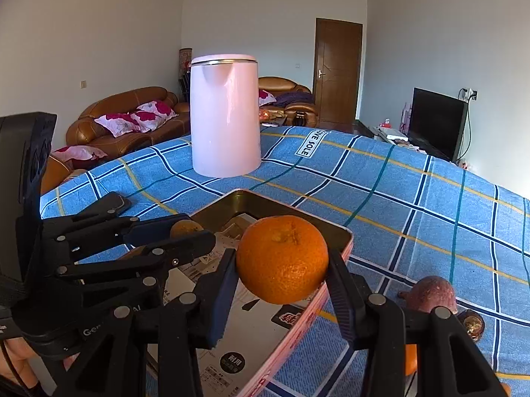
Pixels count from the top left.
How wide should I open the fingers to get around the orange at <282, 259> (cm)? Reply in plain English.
To grasp the orange at <282, 259>, the gripper must open about 4.3 cm.
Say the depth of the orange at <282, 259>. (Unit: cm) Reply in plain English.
The orange at <282, 259> is at a depth of 9.5 cm.
